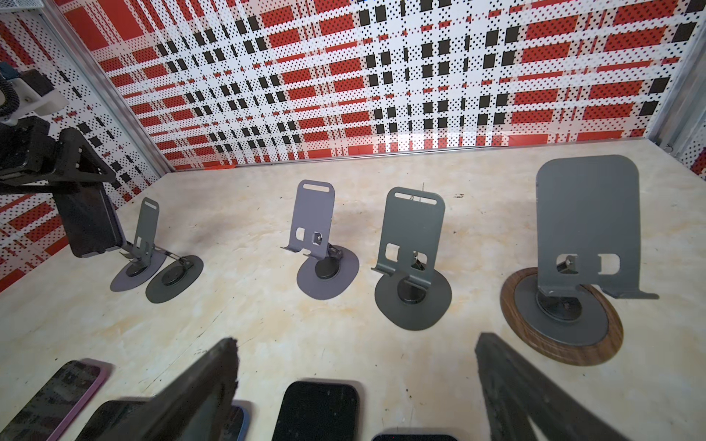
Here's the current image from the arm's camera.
[request] Checking: how far is pixel column 271, row 283 from my camera right now? I need it in m. Roughly is fine. Use a full sentence.
[reply] The distance from the camera to pixel column 271, row 283 is 0.34 m.
[request] Could you tell me how far apart pixel column 100, row 142 and the phone near column 89, row 225 really are? I need it in m. Roughly is fine. Use a full sentence.
[reply] From pixel column 100, row 142 to the phone near column 89, row 225 it is 0.44 m.
[request] Which has the larger distance to the camera, pixel column 438, row 161 or pixel column 100, row 142? Use a full sentence.
[reply] Of pixel column 438, row 161 and pixel column 100, row 142, the one with the larger depth is pixel column 100, row 142.
[request] State how much farther from the camera the phone near column 89, row 225 is than pixel column 217, row 347. I need it in m. Roughly is fine. Use a full sentence.
[reply] Relative to the camera, the phone near column 89, row 225 is deeper than pixel column 217, row 347 by 0.29 m.
[request] What's the distance to pixel column 378, row 372 from the camera position? I need it in m. Roughly is fine. Use a full sentence.
[reply] In this image, the depth of pixel column 378, row 372 is roughly 0.24 m.
[request] How far is pixel column 508, row 121 from where the picture was taken? I need it in m. Roughly is fine. Use a full sentence.
[reply] The distance between the lens and pixel column 508, row 121 is 0.50 m.
[request] What's the depth to pixel column 377, row 409? I need it in m. Roughly is fine. Use a full sentence.
[reply] The picture puts pixel column 377, row 409 at a depth of 0.21 m.
[request] How far is pixel column 377, row 409 from pixel column 508, row 121? I need it in m. Roughly is fine. Use a full sentence.
[reply] As the crow flies, pixel column 377, row 409 to pixel column 508, row 121 is 0.53 m.
